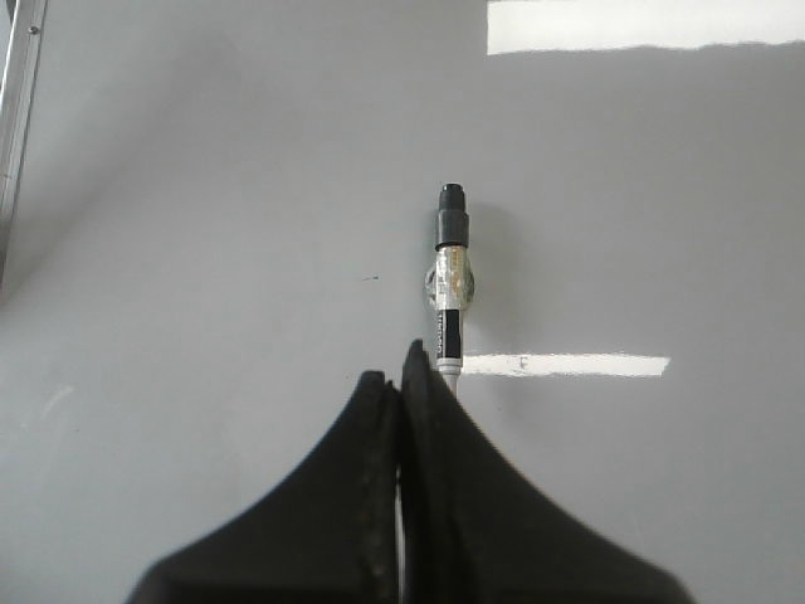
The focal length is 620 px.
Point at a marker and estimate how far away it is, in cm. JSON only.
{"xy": [452, 279], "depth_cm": 35.9}
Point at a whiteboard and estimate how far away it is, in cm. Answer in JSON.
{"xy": [228, 228], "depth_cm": 39.7}
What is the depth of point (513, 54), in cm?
42.0
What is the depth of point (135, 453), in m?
0.366
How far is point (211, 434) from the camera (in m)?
0.367
